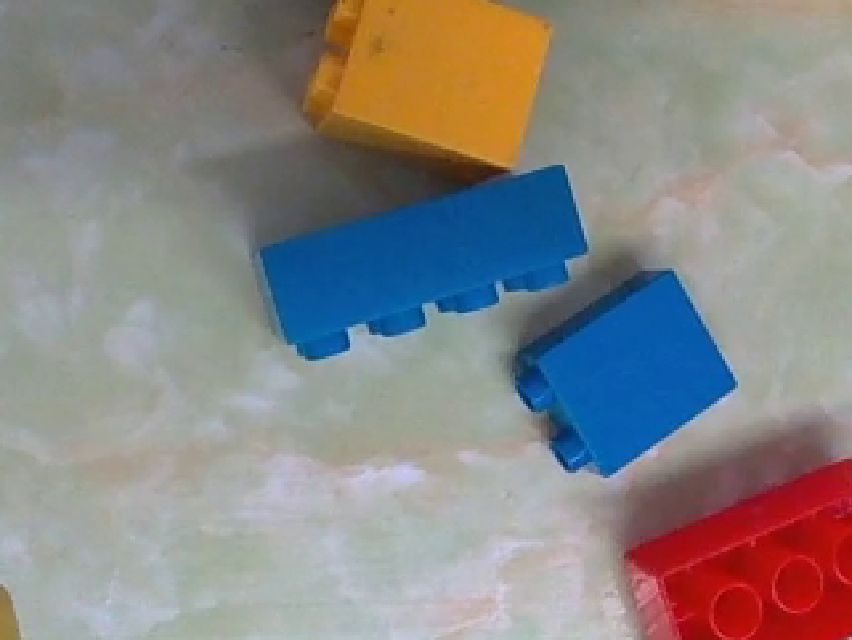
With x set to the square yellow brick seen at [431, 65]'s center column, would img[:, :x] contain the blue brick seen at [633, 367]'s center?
no

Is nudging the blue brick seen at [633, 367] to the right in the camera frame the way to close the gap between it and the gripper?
no

